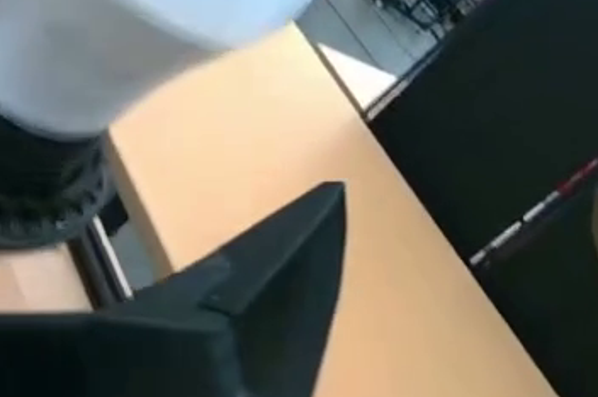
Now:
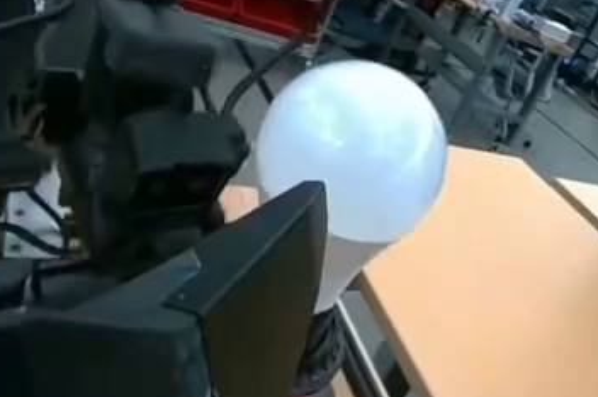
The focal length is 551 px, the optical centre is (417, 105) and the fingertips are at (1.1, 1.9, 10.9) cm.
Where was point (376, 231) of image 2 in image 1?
[209, 26]
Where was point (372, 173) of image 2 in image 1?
out of view
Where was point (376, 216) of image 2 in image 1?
[213, 8]
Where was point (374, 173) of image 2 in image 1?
out of view
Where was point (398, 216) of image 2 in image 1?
[247, 20]
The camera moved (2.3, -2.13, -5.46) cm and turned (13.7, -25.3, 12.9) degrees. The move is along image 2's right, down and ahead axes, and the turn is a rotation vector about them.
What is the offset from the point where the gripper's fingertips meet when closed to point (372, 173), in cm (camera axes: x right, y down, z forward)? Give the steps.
Match in image 1: out of view, so can't triangulate
Depth ~ 16.0 cm
Right of the camera = (x - centre x) * depth / focal length = (372 - 417) * 16.0 / 551 = -1.3 cm
Down from the camera = (y - centre y) * depth / focal length = (173 - 105) * 16.0 / 551 = 2.0 cm
From the fingertips = (right, down, depth) - fingertips = (-1.3, 2.0, 16.0) - (1.1, 1.9, 10.9) = (-2.4, 0.1, 5.1) cm
Between the fingers? no
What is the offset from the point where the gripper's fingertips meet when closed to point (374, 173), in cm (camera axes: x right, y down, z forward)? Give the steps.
Match in image 1: out of view, so can't triangulate
Depth ~ 16.0 cm
Right of the camera = (x - centre x) * depth / focal length = (374 - 417) * 16.0 / 551 = -1.2 cm
Down from the camera = (y - centre y) * depth / focal length = (173 - 105) * 16.0 / 551 = 2.0 cm
From the fingertips = (right, down, depth) - fingertips = (-1.2, 2.0, 16.0) - (1.1, 1.9, 10.9) = (-2.3, 0.1, 5.1) cm
Between the fingers? no
